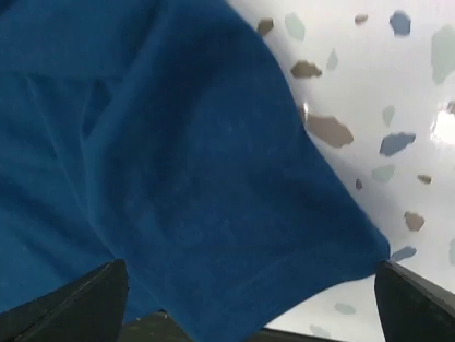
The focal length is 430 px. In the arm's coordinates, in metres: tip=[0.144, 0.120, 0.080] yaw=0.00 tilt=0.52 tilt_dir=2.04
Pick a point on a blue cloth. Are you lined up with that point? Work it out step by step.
Blue cloth: at (108, 119)
Spot straight below the gripper: (285, 201)
Offset right in the image ≈ -0.079 m
Offset up in the image ≈ 0.039 m
Image right, in the arm's axes = (cos(yaw), sin(yaw)) = (cos(0.00), sin(0.00)) = (1.000, 0.000)
Image up, in the arm's axes = (-sin(yaw), cos(yaw)) = (0.000, 1.000)
Move = offset right · image right + offset up · image up = -0.079 · (1.000, 0.000) + 0.039 · (0.000, 1.000) = (-0.079, 0.039) m
New position = tip + move = (0.144, 0.120) + (-0.079, 0.039) = (0.065, 0.159) m
Distance to move = √((-0.079)² + 0.039²) = 0.088 m
Lined up (within 0.02 m)? 0.088 ≥ 0.02, so no
